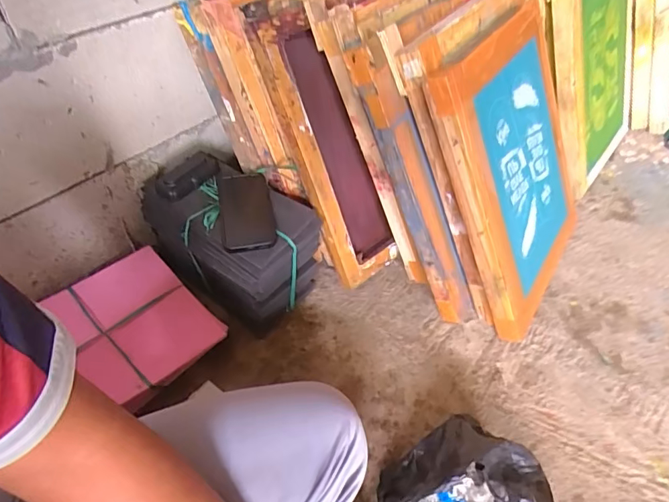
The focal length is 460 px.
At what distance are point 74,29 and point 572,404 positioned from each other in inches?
34.88

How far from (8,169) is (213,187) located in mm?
273

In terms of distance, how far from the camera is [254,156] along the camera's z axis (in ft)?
2.57

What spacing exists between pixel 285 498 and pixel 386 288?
1.483 feet

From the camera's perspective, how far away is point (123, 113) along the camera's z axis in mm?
712

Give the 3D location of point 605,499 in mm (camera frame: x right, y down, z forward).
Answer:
(357, 326, 601)

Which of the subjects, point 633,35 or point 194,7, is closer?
point 194,7

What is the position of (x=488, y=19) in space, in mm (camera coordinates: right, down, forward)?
(230, -346, 671)

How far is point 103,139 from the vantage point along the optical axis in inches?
27.92

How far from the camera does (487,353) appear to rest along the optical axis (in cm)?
75.3

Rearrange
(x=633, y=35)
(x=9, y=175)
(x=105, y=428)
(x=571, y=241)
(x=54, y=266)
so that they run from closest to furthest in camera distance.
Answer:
(x=105, y=428) → (x=9, y=175) → (x=54, y=266) → (x=571, y=241) → (x=633, y=35)

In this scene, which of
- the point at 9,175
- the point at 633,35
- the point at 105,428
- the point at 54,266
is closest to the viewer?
the point at 105,428

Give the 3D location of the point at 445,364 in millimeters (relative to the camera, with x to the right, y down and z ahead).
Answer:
(179, 182, 741)

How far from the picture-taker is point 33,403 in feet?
1.04

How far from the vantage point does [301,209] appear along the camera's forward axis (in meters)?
0.74

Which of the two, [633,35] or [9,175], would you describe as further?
[633,35]

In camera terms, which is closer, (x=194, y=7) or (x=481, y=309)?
(x=194, y=7)

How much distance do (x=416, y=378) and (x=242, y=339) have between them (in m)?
0.28

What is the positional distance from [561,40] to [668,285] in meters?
0.49

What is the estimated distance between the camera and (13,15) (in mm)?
563

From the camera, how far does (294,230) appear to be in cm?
71.7

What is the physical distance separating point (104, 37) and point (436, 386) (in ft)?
2.30

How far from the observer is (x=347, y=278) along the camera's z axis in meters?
0.81
